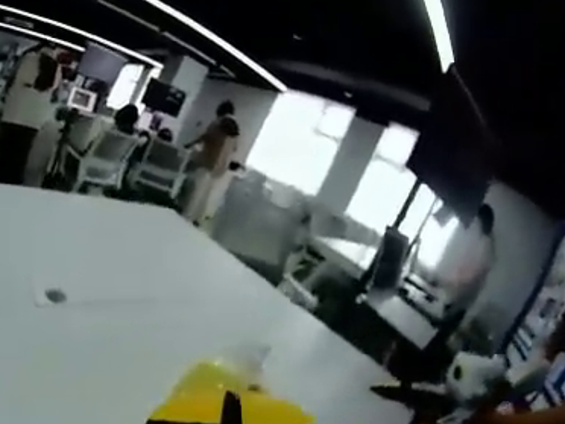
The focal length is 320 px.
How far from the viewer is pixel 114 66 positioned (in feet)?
8.783

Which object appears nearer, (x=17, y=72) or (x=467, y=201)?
(x=467, y=201)

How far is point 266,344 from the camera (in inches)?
25.64

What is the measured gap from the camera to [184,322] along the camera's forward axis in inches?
22.62

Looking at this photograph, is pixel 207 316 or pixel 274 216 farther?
pixel 274 216

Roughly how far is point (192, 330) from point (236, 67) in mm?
5843

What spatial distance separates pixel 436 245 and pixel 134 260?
12.723 feet

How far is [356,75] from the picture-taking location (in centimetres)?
390.6

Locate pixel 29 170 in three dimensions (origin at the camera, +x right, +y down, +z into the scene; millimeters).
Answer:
(-2299, -441, 2280)

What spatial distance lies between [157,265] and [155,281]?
8.8cm

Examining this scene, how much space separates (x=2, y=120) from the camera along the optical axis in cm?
167.2

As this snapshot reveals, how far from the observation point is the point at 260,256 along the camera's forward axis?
1.591 meters

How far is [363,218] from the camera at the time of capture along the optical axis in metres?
4.557

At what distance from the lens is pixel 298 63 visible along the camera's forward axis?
14.062 feet

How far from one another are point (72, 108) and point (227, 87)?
3923 mm

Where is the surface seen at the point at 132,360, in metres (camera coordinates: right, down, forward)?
(-0.219, 0.222, 0.406)

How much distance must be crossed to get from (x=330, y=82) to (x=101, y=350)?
4783 mm

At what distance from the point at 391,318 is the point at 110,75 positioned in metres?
3.200

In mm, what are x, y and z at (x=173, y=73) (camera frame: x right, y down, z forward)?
(-1966, -2679, 5478)

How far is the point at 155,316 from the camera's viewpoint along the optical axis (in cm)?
54.4

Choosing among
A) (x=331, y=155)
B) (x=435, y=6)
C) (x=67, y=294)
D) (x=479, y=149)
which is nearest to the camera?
(x=67, y=294)

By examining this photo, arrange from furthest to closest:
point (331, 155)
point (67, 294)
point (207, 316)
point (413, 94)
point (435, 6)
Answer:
1. point (331, 155)
2. point (413, 94)
3. point (435, 6)
4. point (207, 316)
5. point (67, 294)

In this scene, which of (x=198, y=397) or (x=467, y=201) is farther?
(x=467, y=201)
